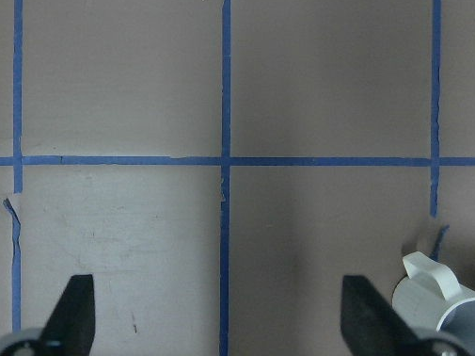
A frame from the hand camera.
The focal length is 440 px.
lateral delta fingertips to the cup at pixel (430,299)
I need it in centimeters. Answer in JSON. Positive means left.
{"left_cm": -23.3}
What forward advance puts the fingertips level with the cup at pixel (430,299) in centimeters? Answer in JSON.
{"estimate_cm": 26.0}
